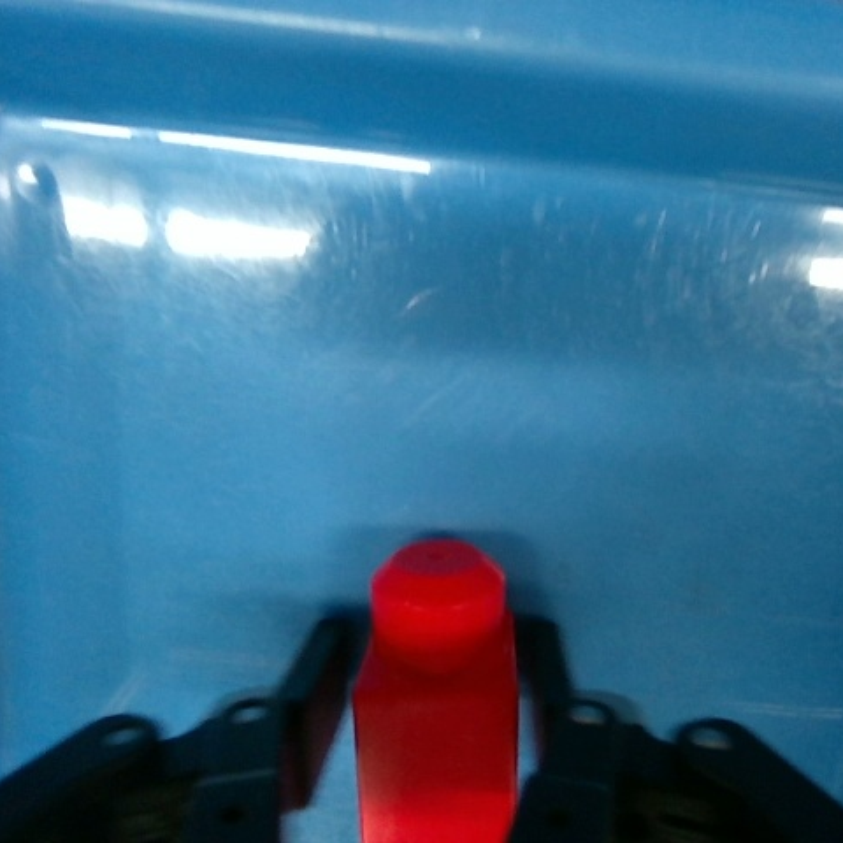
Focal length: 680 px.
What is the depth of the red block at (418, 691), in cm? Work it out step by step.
Real size: about 3.1 cm
Edges: (353, 691), (518, 691)
Size in the image = 518 - 353 = 165 px
Depth = focal length * real size / size in the image = 680 * 3.1 / 165 = 12.8 cm
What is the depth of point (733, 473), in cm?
14.7
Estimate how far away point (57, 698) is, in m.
0.162
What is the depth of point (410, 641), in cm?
12.8
